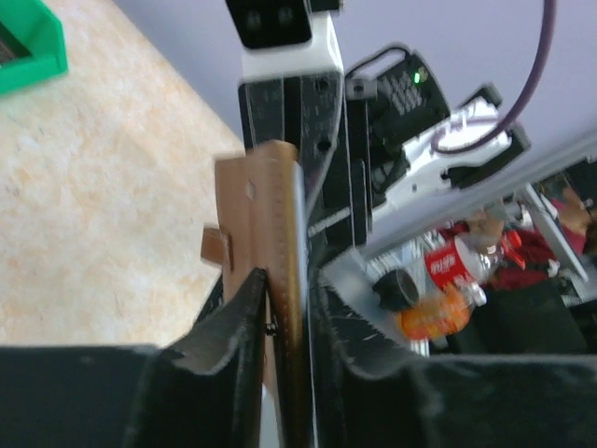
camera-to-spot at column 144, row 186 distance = 59.1 centimeters
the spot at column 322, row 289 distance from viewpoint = 11.6 centimeters
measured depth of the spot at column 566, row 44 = 70.7 centimeters
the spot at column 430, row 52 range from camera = 75.0 centimeters
